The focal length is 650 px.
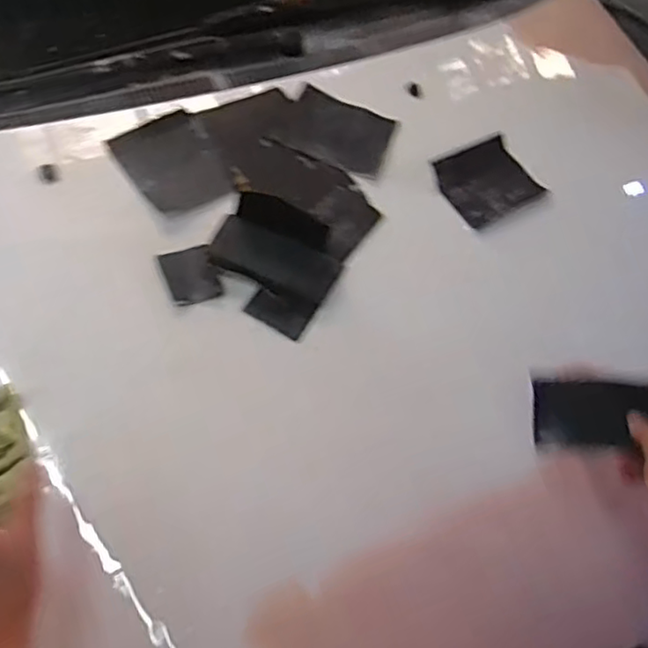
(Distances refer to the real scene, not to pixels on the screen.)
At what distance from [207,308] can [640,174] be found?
808mm

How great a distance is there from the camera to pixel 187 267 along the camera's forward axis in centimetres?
71.5

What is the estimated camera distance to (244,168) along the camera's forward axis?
791 mm

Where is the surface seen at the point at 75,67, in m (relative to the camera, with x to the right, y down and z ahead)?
(-0.352, -0.364, 0.924)

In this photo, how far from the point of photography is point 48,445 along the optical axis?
0.623 m

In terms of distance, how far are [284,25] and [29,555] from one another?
80.5cm

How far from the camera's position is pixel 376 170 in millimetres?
833

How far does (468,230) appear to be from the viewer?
0.814 meters

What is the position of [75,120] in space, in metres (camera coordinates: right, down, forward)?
(-0.306, -0.252, 0.808)

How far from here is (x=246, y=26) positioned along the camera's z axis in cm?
98.0

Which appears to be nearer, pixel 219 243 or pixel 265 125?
pixel 219 243

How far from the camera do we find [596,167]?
3.678 feet

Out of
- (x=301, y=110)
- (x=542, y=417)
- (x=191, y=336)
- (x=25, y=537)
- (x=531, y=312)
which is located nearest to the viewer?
(x=25, y=537)

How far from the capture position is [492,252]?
0.805 meters

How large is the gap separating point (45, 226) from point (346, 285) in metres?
0.339

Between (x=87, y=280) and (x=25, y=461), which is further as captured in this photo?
(x=87, y=280)

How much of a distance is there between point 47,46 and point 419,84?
1.734ft

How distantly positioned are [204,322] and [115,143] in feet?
0.896

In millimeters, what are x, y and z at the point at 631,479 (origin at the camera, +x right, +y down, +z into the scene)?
(273, 137, 576)

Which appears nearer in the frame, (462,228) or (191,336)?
(191,336)

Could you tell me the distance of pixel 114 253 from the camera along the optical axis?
2.367ft

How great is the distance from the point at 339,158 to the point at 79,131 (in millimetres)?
319

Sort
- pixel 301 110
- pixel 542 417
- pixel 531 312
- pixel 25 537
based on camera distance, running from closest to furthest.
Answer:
pixel 25 537, pixel 542 417, pixel 531 312, pixel 301 110
